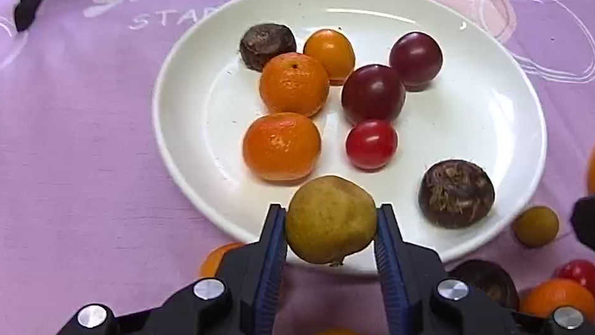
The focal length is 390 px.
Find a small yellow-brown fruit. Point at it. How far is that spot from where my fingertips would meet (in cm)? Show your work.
Where the fingertips would meet: at (328, 222), depth ≈ 13.1 cm
Small yellow-brown fruit: at (330, 221), depth ≈ 10.6 cm
Ahead = object depth - fingertip depth = 10.6 - 13.1 = -2.5 cm
Right of the fingertips ≈ 0.1 cm
Down from the fingertips ≈ -0.7 cm
Straight-line distance = sqrt(ahead^2 + right^2 + down^2) = sqrt((-2.5)^2 + 0.1^2 + (-0.7)^2) = 2.6 cm
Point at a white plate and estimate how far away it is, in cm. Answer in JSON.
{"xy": [492, 60], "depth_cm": 28.2}
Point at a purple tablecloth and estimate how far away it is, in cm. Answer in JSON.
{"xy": [21, 161], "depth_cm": 21.0}
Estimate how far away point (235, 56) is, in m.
0.28
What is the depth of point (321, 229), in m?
0.10
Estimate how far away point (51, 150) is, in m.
0.22
